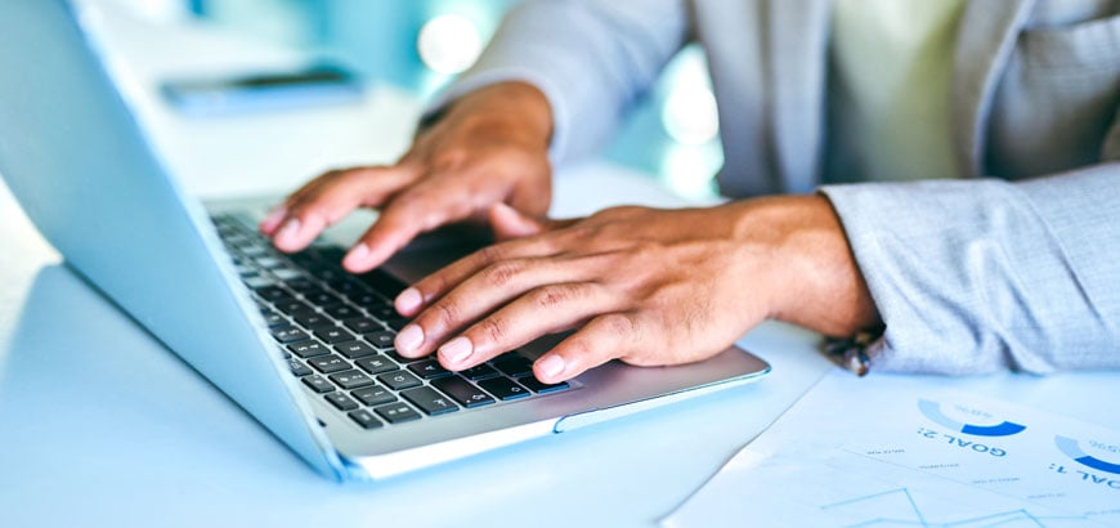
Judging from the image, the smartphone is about 16 cm long.
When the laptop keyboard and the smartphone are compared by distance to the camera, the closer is the laptop keyboard.
